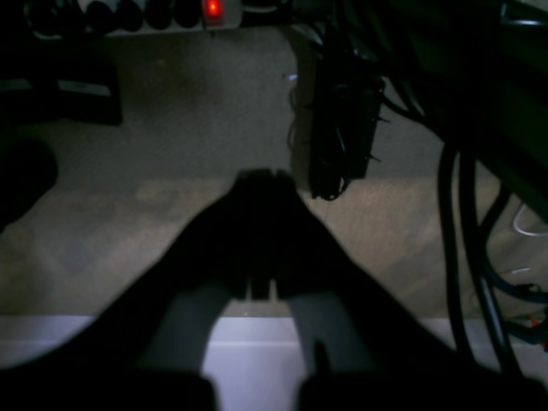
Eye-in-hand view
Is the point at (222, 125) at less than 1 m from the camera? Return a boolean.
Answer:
True
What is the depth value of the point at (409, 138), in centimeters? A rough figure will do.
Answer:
69 cm
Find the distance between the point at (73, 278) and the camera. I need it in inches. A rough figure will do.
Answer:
36 in
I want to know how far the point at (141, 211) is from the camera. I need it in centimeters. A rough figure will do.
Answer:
75 cm
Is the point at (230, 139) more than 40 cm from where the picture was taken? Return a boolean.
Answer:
True
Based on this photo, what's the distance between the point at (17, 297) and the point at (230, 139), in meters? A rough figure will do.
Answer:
0.92 m
